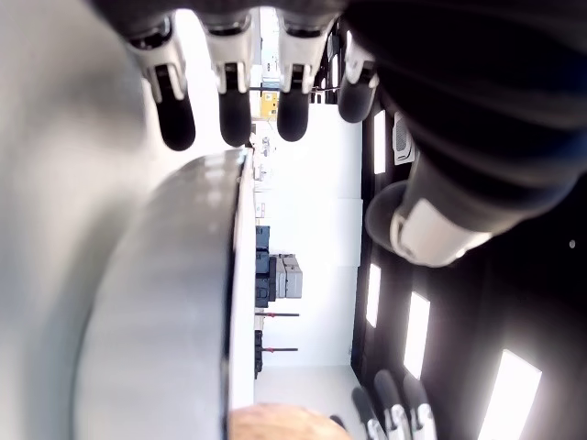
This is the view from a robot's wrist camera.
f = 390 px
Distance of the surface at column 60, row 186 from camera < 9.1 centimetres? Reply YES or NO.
YES
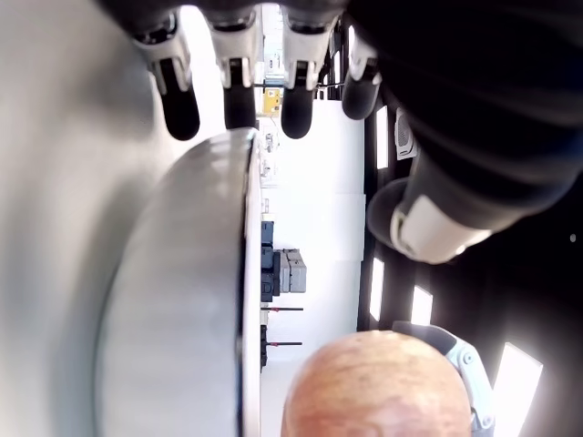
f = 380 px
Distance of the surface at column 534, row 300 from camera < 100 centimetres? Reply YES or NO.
NO
